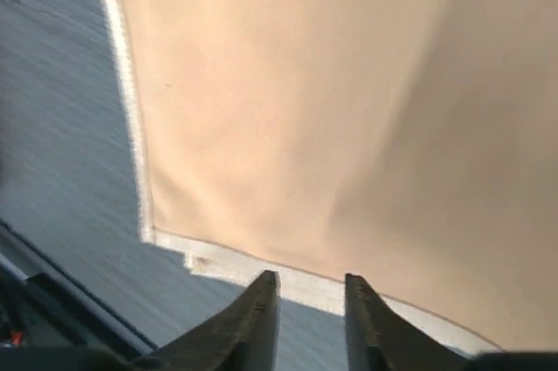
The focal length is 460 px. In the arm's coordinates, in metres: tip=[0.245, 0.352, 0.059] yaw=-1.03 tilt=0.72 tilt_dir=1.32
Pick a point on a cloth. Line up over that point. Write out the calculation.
Cloth: pixel (453, 128)
Going straight down, the gripper lands at: (362, 245)
Gap right in the picture ≈ 0.031 m
Gap up in the picture ≈ 0.049 m
Picture right, in the arm's axes = (cos(yaw), sin(yaw)) = (cos(-1.03), sin(-1.03)) = (0.515, -0.857)
Picture up, in the arm's axes = (-sin(yaw), cos(yaw)) = (0.857, 0.515)
Move = gap right · picture right + gap up · picture up = 0.031 · (0.515, -0.857) + 0.049 · (0.857, 0.515) = (0.058, -0.001) m
Goal = tip + move = (0.245, 0.352) + (0.058, -0.001) = (0.303, 0.351) m
Distance to move = √(0.058² + (-0.001)²) = 0.058 m
Already lined up (within 0.02 m)? 0.058 ≥ 0.02, so no
